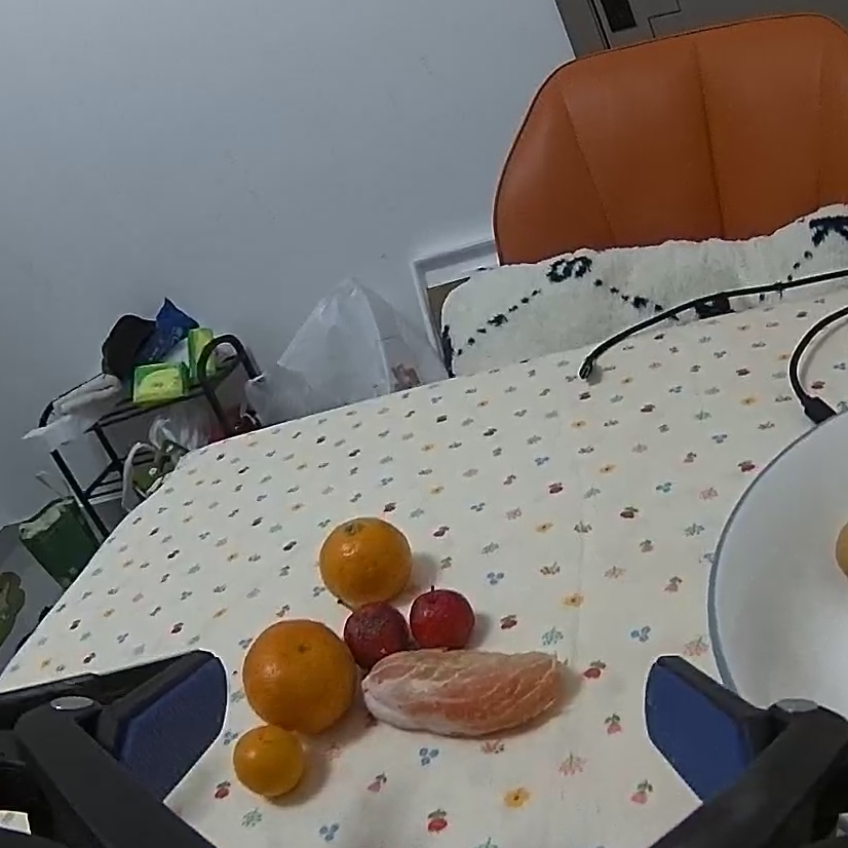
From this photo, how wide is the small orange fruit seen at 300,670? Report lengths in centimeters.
That'd be about 4.1 cm.
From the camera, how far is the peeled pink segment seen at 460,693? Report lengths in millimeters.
Looks like 233 mm.
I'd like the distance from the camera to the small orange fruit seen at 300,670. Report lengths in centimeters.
About 25.6 cm.
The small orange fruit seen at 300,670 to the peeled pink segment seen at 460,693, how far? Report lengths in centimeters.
Roughly 5.9 cm in a straight line.
